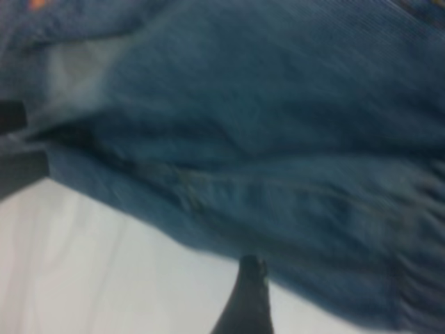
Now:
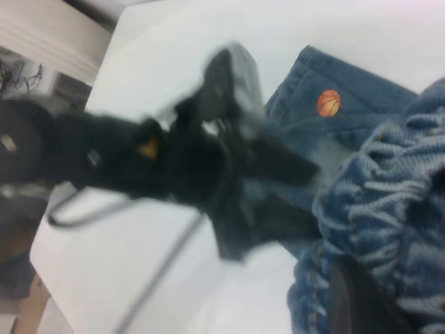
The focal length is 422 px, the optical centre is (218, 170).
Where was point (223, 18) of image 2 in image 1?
out of view
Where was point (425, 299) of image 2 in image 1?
on the gripper
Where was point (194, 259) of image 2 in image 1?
[27, 264]
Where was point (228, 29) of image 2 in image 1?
out of view
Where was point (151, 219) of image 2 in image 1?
out of view
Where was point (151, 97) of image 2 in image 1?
out of view
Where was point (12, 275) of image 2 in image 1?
out of view
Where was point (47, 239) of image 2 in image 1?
out of view
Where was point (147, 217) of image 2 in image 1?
out of view
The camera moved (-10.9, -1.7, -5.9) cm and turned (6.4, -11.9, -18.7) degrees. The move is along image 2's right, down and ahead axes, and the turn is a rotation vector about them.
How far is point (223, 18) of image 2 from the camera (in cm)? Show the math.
Same point in image 1: out of view, so can't triangulate
Depth by eye ≈ 65.3 cm
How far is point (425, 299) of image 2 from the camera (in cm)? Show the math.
Same point in image 1: it moves with the camera, so can't triangulate
Depth by eye ≈ 10.9 cm
